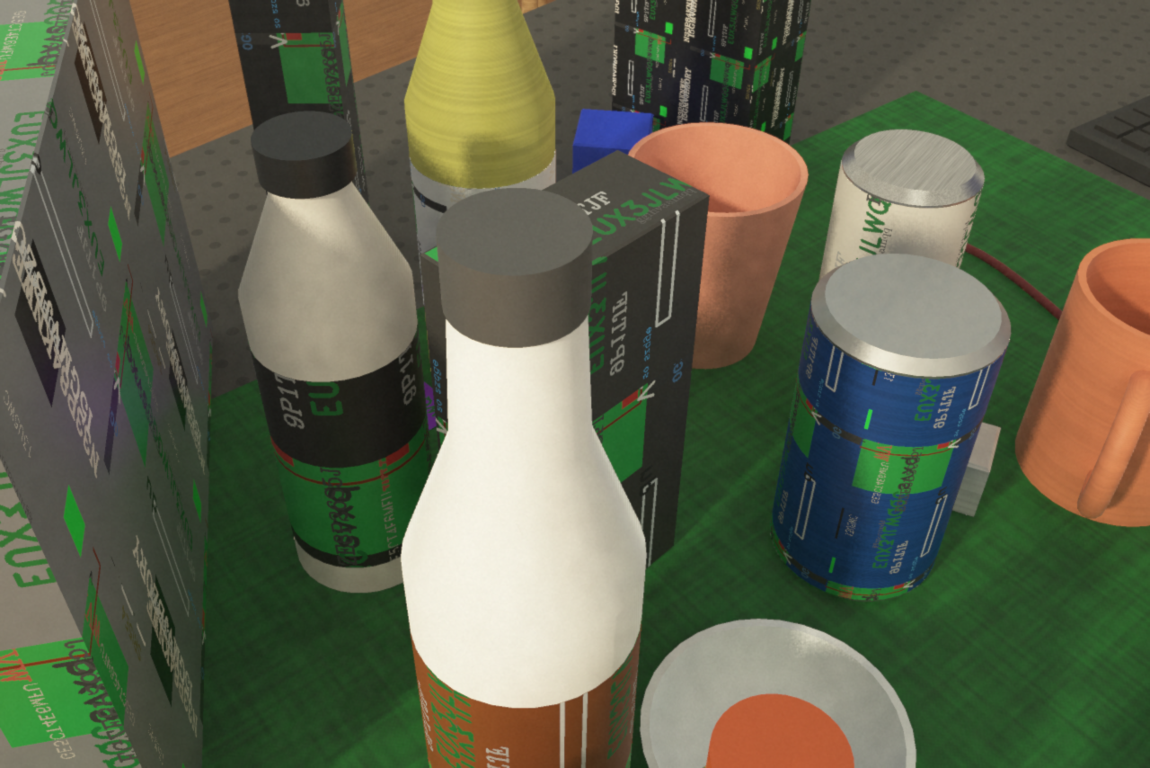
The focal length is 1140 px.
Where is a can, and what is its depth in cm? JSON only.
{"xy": [883, 422], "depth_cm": 37.5}
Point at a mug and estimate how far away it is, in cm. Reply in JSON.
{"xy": [1094, 392], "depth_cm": 44.1}
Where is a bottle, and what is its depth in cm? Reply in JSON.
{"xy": [335, 355], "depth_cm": 36.2}
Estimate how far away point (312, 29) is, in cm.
51.3
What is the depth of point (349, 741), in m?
0.392
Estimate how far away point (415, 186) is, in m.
0.465
